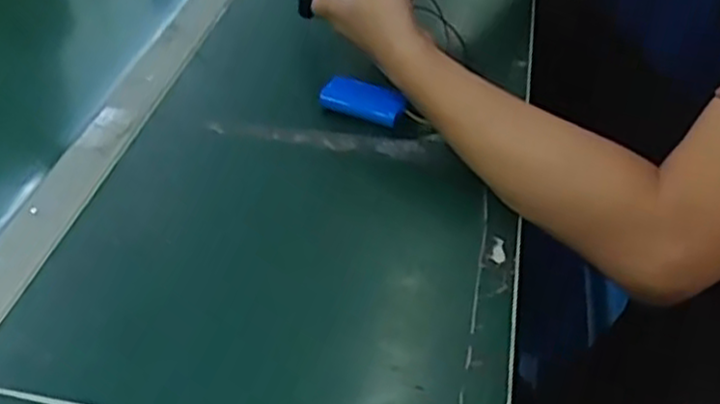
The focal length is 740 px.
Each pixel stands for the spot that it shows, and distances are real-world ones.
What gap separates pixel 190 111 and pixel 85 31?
1.610 metres

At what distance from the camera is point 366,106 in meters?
0.599

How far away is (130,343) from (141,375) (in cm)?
2.4

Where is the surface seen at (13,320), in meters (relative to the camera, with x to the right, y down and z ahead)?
(-0.204, 0.070, 0.435)

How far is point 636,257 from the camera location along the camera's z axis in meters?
0.475

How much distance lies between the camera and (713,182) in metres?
0.450

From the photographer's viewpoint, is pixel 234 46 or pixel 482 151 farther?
pixel 234 46

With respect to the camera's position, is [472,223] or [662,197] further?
[472,223]

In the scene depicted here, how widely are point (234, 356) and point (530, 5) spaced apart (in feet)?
1.640

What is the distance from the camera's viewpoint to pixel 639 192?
0.473m

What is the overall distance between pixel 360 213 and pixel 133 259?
0.152m

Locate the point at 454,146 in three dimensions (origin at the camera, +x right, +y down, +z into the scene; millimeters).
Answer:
(68, -40, 535)

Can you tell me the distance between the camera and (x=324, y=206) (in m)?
0.508

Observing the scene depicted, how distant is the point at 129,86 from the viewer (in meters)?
0.621

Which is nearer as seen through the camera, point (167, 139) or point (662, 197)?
point (662, 197)

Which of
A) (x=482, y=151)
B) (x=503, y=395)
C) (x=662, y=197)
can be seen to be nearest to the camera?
(x=503, y=395)

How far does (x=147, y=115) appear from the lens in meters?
0.592

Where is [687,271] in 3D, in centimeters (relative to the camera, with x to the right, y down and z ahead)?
(20.7, 4.4, 46.7)

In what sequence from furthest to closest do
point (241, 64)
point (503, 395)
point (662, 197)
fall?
point (241, 64) → point (662, 197) → point (503, 395)

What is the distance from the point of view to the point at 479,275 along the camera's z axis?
0.479m

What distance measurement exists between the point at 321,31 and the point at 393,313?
321mm

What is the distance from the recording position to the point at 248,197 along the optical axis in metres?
0.512

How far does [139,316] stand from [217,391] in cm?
7.4
